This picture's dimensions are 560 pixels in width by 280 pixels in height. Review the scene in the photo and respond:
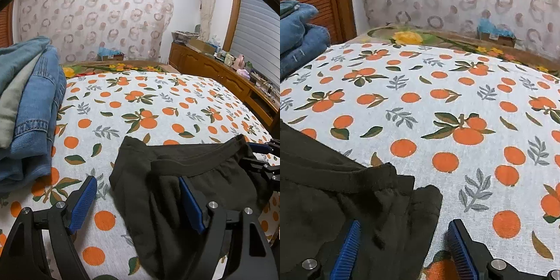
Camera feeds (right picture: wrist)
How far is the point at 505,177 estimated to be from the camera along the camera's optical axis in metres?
0.155

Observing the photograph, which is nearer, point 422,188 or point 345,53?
point 422,188

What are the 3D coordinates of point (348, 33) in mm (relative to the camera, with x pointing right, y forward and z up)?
(-487, 1340, 789)

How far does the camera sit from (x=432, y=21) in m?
1.828

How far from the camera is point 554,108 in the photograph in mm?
233

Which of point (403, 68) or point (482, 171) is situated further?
point (403, 68)

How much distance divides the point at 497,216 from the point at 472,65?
233 mm

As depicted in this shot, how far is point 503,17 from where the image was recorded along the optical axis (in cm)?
157.0

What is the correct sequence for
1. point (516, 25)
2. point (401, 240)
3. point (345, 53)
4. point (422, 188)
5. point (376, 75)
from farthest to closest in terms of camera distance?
point (516, 25), point (345, 53), point (376, 75), point (422, 188), point (401, 240)

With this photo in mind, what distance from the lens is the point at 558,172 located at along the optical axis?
160mm

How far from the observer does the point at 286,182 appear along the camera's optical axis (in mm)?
134

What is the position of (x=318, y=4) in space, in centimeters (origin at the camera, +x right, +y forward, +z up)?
(-54.3, 93.1, 80.1)

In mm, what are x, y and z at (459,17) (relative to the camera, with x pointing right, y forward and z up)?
(375, 1719, 1150)

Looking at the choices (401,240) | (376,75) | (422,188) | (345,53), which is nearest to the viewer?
(401,240)

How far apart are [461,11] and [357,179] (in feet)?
6.609

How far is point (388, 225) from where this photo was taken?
0.111 m

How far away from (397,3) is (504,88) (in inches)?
80.23

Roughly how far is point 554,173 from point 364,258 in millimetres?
165

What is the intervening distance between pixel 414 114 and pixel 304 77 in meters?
0.202

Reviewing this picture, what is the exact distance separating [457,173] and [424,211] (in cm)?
4.8

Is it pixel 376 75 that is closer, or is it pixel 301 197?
pixel 301 197

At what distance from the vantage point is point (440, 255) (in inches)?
4.46

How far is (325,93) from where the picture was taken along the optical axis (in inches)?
9.66
